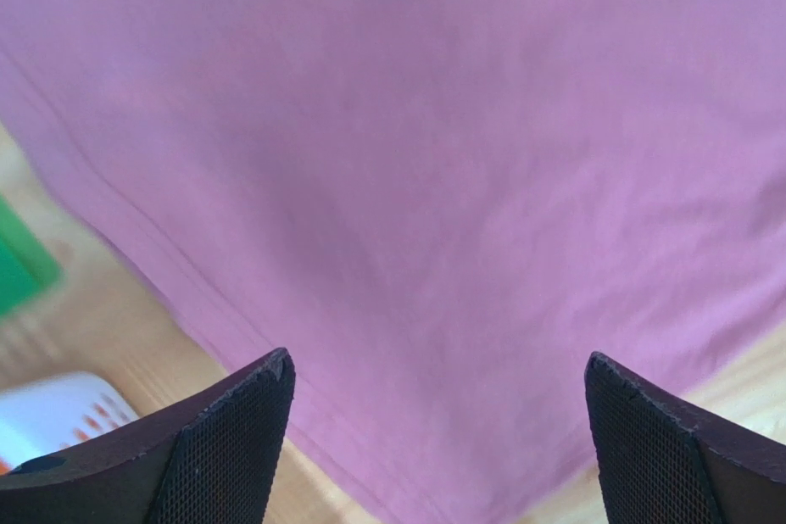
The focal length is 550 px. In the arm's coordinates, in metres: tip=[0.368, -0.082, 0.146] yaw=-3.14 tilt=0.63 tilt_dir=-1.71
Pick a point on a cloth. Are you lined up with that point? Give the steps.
Cloth: at (449, 184)
Going straight down, the gripper lands at: (412, 266)
Error right in the image ≈ 0.018 m
Error up in the image ≈ 0.041 m
Image right, in the arm's axes = (cos(yaw), sin(yaw)) = (cos(-3.14), sin(-3.14)) = (-1.000, -0.002)
Image up, in the arm's axes = (-sin(yaw), cos(yaw)) = (0.002, -1.000)
Move = error right · image right + error up · image up = 0.018 · (-1.000, -0.002) + 0.041 · (0.002, -1.000) = (-0.018, -0.041) m
Goal = tip + move = (0.368, -0.082) + (-0.018, -0.041) = (0.350, -0.123) m
Distance to move = √((-0.018)² + (-0.041)²) = 0.045 m
Lined up (within 0.02 m)? 0.045 ≥ 0.02, so no
